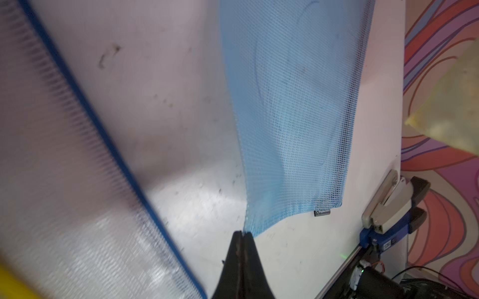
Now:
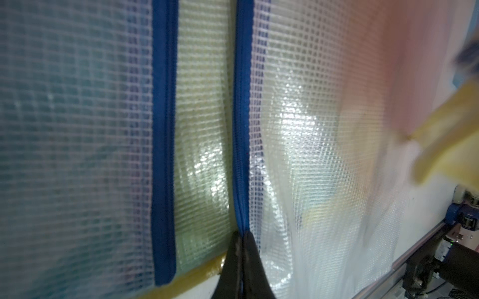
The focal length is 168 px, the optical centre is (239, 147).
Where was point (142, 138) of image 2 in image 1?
out of view
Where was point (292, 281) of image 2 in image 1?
out of view
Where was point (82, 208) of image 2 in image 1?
out of view
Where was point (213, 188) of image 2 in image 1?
out of view
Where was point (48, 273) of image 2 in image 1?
out of view
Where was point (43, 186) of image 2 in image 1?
out of view
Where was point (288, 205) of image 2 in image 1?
out of view
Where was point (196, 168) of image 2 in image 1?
out of view
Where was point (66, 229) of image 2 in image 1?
out of view
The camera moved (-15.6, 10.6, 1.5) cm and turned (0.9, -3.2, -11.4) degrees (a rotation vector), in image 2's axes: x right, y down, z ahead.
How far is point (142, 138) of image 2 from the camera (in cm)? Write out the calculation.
Match in image 1: out of view, so can't triangulate
Depth ≈ 6.3 cm
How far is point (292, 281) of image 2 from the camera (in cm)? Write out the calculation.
Match in image 1: out of view, so can't triangulate
Depth ≈ 13.2 cm
